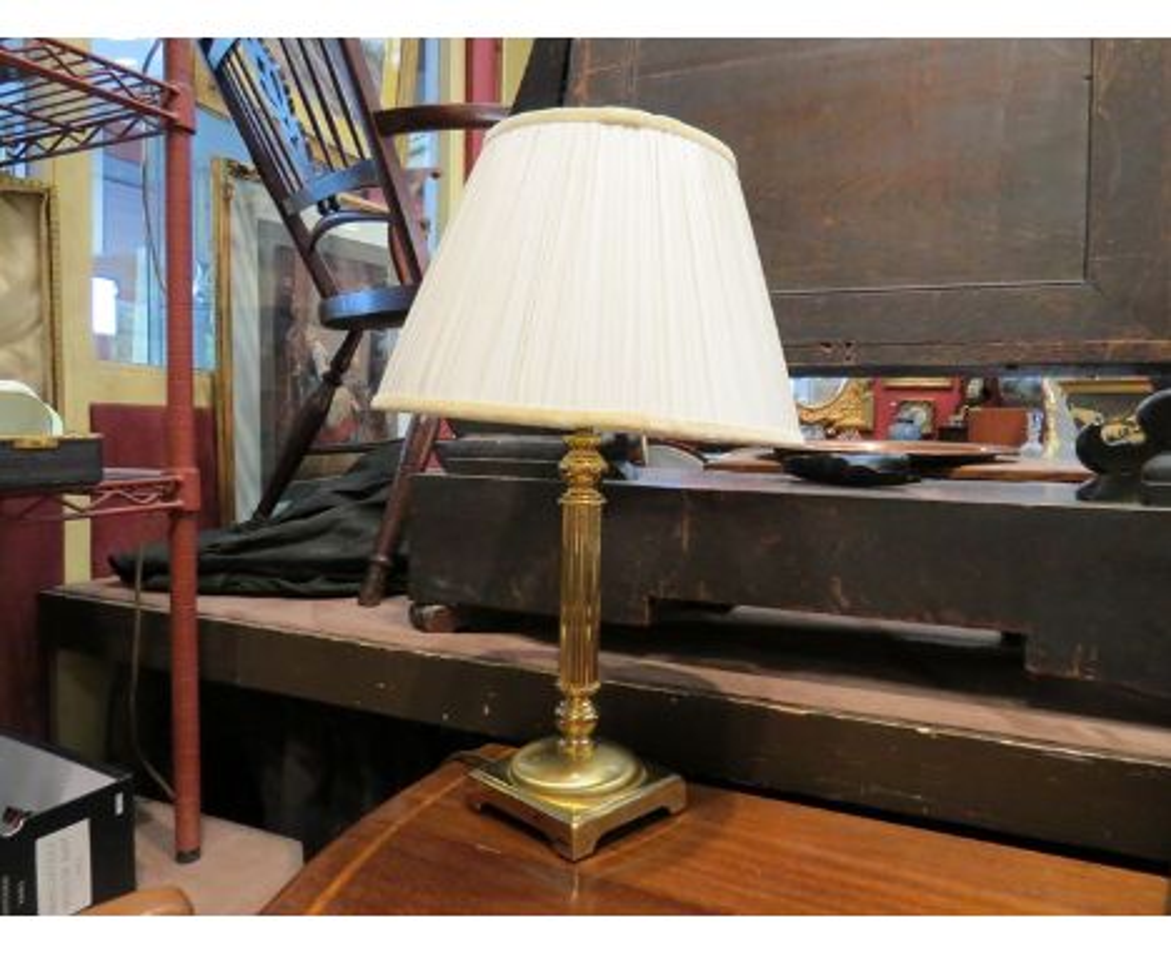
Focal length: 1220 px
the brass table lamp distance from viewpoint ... 0.94 m.
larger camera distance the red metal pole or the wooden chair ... The wooden chair.
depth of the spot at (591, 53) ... 1.45 m.
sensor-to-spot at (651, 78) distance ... 1.43 m.
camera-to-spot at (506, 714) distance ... 1.31 m.
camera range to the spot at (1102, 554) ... 1.11 m.
